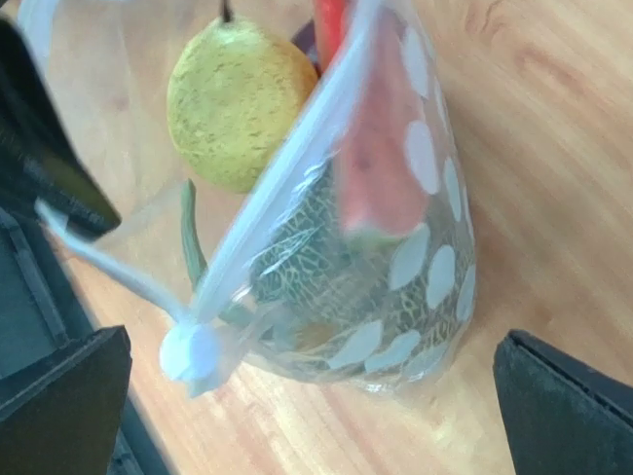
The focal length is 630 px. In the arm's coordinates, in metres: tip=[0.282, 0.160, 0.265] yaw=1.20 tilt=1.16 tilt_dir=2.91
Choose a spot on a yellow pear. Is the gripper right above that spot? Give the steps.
Yellow pear: at (236, 86)
Spot straight below the gripper: (442, 400)
Error right in the image ≈ -0.055 m
Error up in the image ≈ 0.121 m
Image right, in the arm's axes = (cos(yaw), sin(yaw)) = (cos(1.20), sin(1.20)) = (0.362, 0.932)
Image up, in the arm's axes = (-sin(yaw), cos(yaw)) = (-0.932, 0.362)
Move = error right × image right + error up × image up = -0.055 × (0.362, 0.932) + 0.121 × (-0.932, 0.362) = (-0.133, -0.007) m
Target = tip + move = (0.282, 0.160) + (-0.133, -0.007) = (0.149, 0.153) m
Distance to move = √((-0.133)² + (-0.007)²) = 0.133 m
Lined up (within 0.02 m)? 0.133 ≥ 0.02, so no
